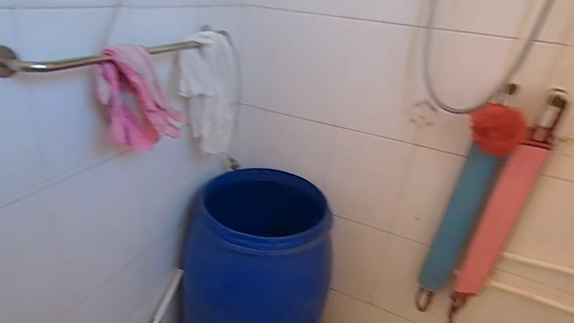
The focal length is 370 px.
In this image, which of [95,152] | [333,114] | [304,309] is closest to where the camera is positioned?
[95,152]

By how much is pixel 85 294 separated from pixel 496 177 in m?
1.14

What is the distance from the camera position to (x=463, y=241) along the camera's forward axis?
114.6cm

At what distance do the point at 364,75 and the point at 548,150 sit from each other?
0.53 metres

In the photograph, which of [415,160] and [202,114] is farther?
[415,160]

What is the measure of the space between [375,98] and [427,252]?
53.0cm

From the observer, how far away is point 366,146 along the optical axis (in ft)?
4.08

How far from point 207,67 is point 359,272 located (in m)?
0.93

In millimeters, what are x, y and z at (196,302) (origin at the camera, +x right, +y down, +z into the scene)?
(-319, 494, 1271)

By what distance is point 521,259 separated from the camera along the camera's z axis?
1.13m

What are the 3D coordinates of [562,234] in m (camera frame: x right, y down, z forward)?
(0.764, 0.203, 1.075)

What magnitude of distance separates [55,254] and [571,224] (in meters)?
1.34

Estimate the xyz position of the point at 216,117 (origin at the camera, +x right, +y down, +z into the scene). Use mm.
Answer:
(-202, -126, 1048)

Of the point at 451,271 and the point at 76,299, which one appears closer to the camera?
the point at 76,299

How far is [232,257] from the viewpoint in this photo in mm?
1185

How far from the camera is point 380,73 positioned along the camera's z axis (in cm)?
115.2

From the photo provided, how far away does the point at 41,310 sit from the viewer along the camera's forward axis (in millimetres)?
814

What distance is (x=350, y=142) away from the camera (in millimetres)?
1268

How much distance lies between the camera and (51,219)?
780mm

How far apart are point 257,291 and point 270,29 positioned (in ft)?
2.77

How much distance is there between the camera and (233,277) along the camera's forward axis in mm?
1212

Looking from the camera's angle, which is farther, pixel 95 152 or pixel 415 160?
pixel 415 160

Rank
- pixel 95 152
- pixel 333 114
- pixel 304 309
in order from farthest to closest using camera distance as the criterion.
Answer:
1. pixel 333 114
2. pixel 304 309
3. pixel 95 152
